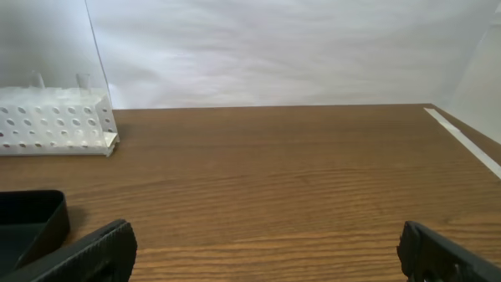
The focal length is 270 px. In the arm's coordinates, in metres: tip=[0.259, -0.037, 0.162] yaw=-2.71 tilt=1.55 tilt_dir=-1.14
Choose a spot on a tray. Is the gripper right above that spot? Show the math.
Tray: at (30, 219)
Going straight down, the gripper lands: below the picture
Error right in the picture ≈ -0.265 m
Error up in the picture ≈ 0.156 m
Picture right, in the arm's axes = (cos(yaw), sin(yaw)) = (cos(-2.71), sin(-2.71)) = (-0.908, -0.418)
Picture up, in the arm's axes = (-sin(yaw), cos(yaw)) = (0.418, -0.908)
Move = error right × picture right + error up × picture up = -0.265 × (-0.908, -0.418) + 0.156 × (0.418, -0.908) = (0.306, -0.031) m
Target = tip + move = (0.259, -0.037) + (0.306, -0.031) = (0.565, -0.068) m
Distance to move = √(0.306² + (-0.031)²) = 0.308 m
Lined up (within 0.02 m)? 0.308 ≥ 0.02, so no
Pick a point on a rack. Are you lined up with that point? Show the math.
Rack: at (55, 123)
Going straight down, the gripper lands: below the picture
Error right in the picture ≈ -0.314 m
Error up in the picture ≈ 0.296 m
Picture right, in the arm's axes = (cos(yaw), sin(yaw)) = (cos(-2.71), sin(-2.71)) = (-0.908, -0.418)
Picture up, in the arm's axes = (-sin(yaw), cos(yaw)) = (0.418, -0.908)
Move = error right × picture right + error up × picture up = -0.314 × (-0.908, -0.418) + 0.296 × (0.418, -0.908) = (0.409, -0.138) m
Target = tip + move = (0.259, -0.037) + (0.409, -0.138) = (0.668, -0.175) m
Distance to move = √(0.409² + (-0.138)²) = 0.432 m
Lined up (within 0.02 m)? 0.432 ≥ 0.02, so no
